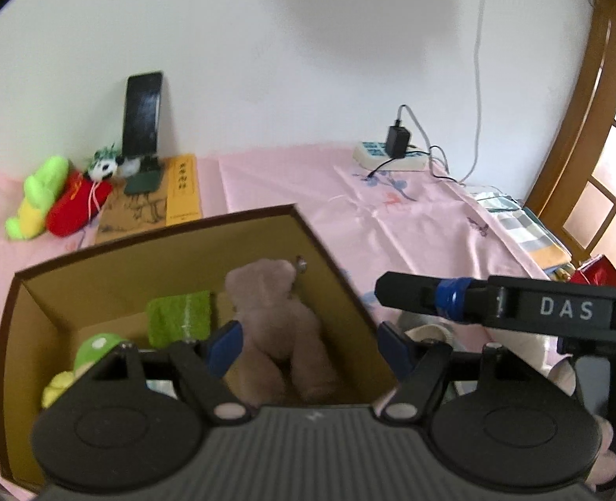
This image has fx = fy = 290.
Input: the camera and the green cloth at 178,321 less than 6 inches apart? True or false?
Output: False
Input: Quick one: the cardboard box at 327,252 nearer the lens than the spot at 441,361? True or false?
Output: False
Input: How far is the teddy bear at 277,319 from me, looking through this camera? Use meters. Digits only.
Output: 0.26
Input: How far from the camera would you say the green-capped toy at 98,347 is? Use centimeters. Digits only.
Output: 18
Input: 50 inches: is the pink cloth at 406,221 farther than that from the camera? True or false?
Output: False
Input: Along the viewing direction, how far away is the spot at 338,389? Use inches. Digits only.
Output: 10
